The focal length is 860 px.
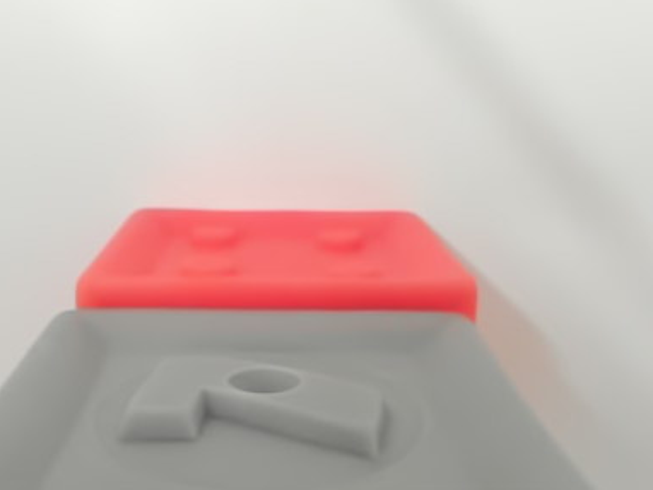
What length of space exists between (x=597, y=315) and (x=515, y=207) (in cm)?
2.7

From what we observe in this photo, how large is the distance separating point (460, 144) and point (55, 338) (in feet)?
0.284

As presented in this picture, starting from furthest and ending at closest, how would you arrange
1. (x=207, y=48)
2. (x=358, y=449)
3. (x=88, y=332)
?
(x=207, y=48), (x=88, y=332), (x=358, y=449)

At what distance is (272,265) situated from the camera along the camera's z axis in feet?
0.399

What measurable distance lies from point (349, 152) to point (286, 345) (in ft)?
0.205

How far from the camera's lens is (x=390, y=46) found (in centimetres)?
15.4

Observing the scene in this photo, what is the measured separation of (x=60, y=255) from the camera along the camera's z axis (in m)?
0.159

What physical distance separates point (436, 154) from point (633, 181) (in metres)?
0.036

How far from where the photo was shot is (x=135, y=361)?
0.097 meters

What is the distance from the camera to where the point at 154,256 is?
125 mm

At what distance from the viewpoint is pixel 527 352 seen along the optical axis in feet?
0.552

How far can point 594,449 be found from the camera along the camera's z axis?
17.3cm

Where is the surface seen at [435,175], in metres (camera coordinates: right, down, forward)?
(0.020, -0.013, 0.160)

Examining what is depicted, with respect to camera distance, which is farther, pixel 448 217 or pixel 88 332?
pixel 448 217

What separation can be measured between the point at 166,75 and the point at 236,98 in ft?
0.042

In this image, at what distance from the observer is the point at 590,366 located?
169mm

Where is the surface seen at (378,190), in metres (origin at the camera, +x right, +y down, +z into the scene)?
(0.009, -0.010, 0.160)

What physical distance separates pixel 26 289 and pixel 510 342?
9.3 centimetres

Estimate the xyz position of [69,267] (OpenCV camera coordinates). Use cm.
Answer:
(-4.8, 0.4, 16.0)

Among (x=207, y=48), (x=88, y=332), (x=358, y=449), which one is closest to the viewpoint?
(x=358, y=449)

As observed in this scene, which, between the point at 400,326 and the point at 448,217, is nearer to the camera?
the point at 400,326

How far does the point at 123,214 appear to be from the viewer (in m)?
0.158
